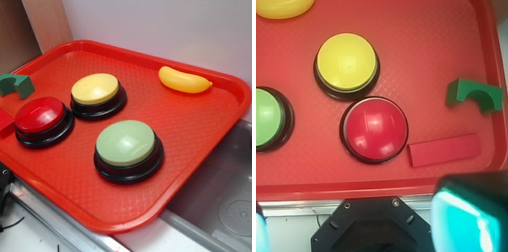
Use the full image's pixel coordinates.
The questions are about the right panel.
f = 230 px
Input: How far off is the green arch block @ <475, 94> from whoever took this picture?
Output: 11.4 inches.
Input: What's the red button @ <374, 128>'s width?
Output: Maybe 3.1 inches.
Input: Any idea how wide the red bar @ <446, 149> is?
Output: Just about 1.2 inches.
